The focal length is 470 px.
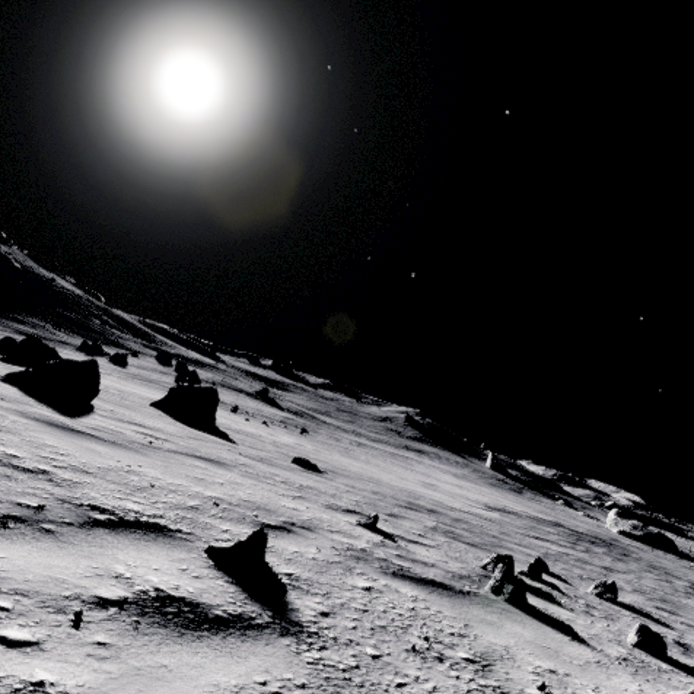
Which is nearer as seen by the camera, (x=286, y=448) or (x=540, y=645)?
(x=540, y=645)

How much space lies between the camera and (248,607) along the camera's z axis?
200cm

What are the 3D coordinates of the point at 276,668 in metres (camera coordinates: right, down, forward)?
(-0.25, 1.14, 1.55)

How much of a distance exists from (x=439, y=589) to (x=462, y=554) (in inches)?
102

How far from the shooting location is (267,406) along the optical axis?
45.4 m

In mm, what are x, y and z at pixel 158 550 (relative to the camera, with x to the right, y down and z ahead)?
(-962, 1064, 2368)

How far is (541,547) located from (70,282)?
78502 millimetres

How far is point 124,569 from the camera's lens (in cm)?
201

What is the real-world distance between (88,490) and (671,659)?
4968 millimetres

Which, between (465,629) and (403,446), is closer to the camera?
(465,629)

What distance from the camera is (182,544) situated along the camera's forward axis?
102 inches

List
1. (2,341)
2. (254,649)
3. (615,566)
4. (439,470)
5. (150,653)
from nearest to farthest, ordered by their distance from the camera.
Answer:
(150,653), (254,649), (615,566), (2,341), (439,470)

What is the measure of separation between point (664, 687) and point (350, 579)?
2.23 metres

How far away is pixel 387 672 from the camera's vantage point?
5.80 feet

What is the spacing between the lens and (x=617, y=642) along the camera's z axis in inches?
144

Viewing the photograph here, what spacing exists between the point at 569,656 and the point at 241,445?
9.22 meters

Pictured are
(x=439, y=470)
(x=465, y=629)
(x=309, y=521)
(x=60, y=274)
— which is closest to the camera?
(x=465, y=629)

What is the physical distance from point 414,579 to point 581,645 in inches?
51.7

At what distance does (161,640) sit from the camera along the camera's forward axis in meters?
1.51

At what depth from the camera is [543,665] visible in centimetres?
244

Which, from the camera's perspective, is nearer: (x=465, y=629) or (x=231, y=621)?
(x=231, y=621)

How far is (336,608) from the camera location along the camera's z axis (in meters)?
2.33

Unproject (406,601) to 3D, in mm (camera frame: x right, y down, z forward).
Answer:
(389, 1675, 2854)
